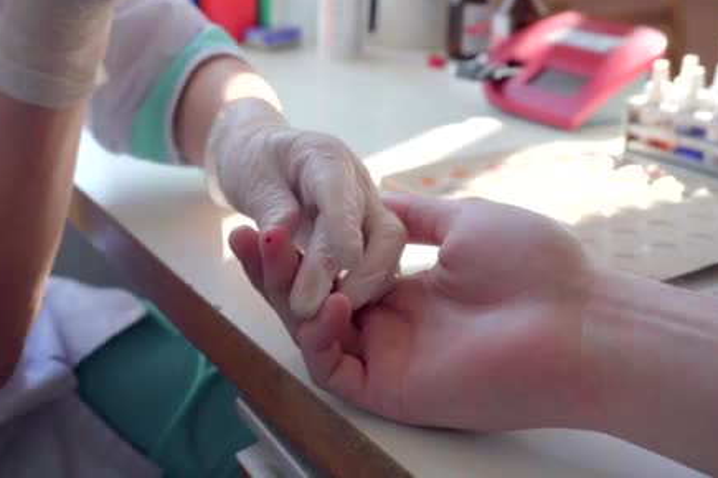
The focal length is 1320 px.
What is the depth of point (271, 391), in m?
0.866
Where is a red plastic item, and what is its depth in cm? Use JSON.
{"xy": [571, 61], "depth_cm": 127.2}
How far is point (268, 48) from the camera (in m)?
1.570
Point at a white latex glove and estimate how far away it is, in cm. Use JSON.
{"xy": [306, 201], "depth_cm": 89.5}
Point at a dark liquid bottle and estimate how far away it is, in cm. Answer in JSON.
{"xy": [469, 14], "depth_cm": 150.7}
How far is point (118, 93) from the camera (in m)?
1.123
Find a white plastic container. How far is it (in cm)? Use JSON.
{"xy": [344, 5], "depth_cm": 151.0}
